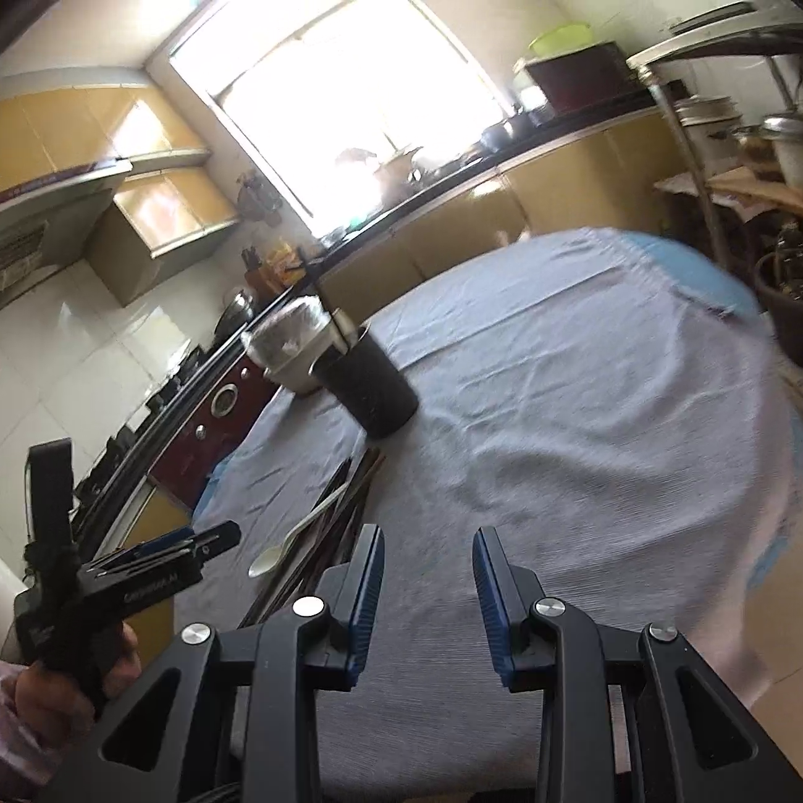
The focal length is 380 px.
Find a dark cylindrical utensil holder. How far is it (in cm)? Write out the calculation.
Location: (364, 380)
Edge pixels: (342, 403), (394, 365)
Span in pixels = √((394 - 342)² + (403 - 365)²) = 64 px
Physical span ≈ 6.8 cm
Depth = focal length × physical span / span in pixels = 380 × 6.8 / 64 = 40.4 cm
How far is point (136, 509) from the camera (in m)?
0.555
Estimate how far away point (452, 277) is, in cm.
72.5
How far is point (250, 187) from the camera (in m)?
1.486
